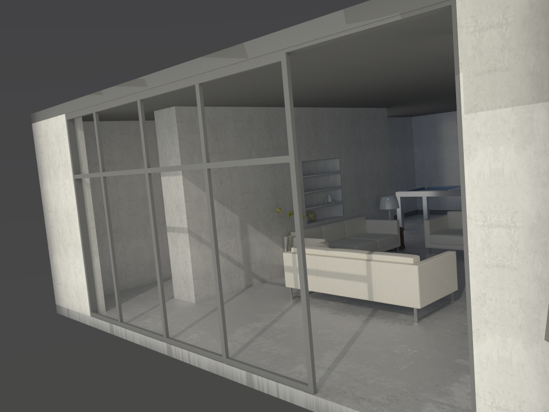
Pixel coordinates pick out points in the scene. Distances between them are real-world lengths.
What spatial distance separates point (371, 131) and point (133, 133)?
4.12 m

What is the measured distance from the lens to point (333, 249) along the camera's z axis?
236 inches

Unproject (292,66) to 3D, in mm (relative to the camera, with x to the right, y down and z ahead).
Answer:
(151, -1157, 4334)

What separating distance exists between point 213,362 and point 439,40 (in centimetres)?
327

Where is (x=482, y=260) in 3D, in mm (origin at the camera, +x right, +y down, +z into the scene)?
(1111, 290, 2774)

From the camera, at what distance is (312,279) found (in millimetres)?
6157

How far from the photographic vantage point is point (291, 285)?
6.42 m

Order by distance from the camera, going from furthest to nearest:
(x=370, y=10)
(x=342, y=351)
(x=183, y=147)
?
(x=183, y=147), (x=342, y=351), (x=370, y=10)

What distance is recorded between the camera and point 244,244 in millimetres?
7269

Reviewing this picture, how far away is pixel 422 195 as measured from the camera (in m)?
10.7

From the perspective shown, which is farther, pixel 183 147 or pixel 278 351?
pixel 183 147

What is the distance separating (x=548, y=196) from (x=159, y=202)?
6.50 meters

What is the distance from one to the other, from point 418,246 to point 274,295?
3.50 m

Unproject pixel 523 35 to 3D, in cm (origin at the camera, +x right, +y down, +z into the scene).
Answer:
(119, -82, 249)

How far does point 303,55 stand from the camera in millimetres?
3918

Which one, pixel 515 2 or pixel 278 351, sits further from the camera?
pixel 278 351

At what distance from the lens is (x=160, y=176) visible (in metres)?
8.21

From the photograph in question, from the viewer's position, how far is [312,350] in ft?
12.5

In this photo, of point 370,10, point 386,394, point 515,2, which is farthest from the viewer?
point 386,394

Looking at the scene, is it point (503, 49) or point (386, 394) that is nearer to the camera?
point (503, 49)

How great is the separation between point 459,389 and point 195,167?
2732mm

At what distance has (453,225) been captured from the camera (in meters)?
8.43

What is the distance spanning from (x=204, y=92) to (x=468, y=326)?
363 cm
